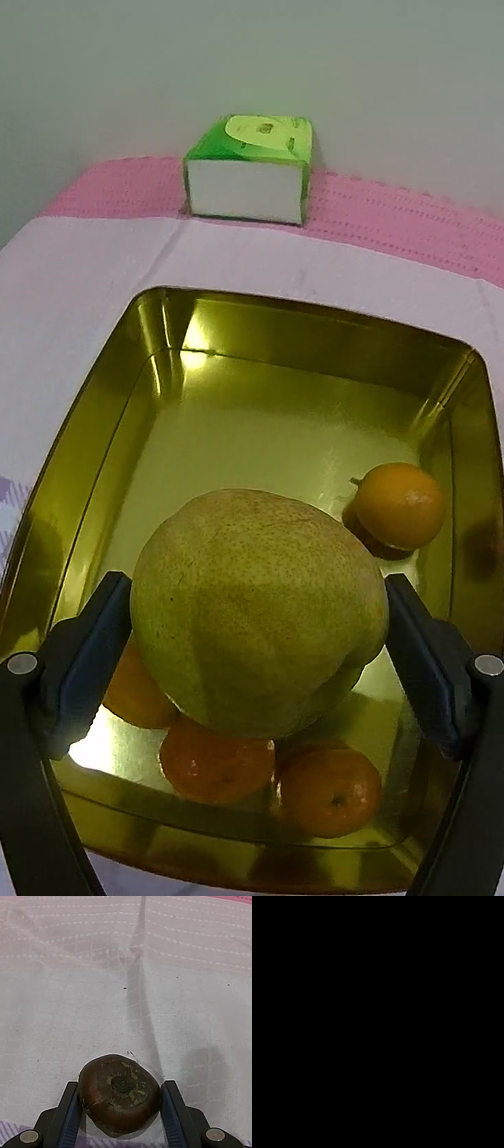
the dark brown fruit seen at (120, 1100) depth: 9.8 centimetres
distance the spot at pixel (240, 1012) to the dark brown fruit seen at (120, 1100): 9.5 centimetres
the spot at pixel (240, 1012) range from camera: 14.4 centimetres
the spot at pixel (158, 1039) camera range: 13.0 centimetres
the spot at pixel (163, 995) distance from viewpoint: 14.5 centimetres
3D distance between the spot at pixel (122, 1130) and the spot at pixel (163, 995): 8.1 centimetres
